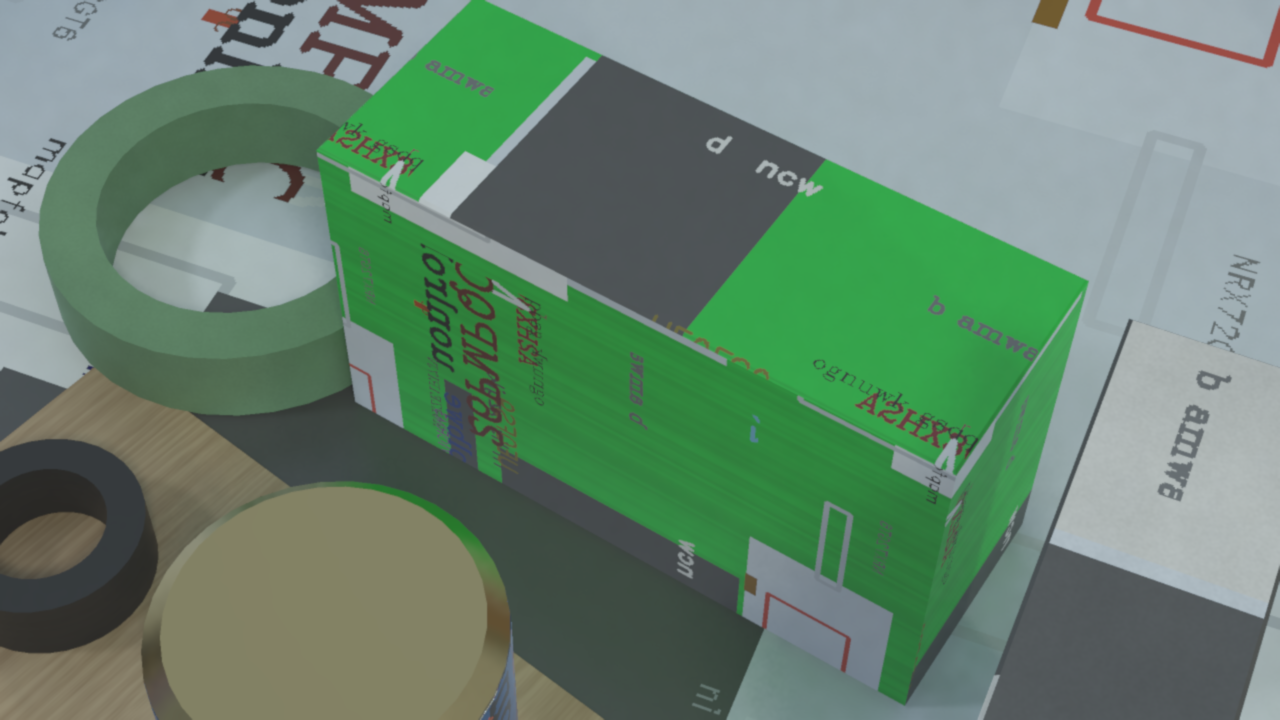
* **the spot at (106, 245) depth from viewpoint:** 22.9 in
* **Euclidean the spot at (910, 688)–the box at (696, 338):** 4.3 in
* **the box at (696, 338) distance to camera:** 17.9 in
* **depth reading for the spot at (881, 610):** 19.1 in
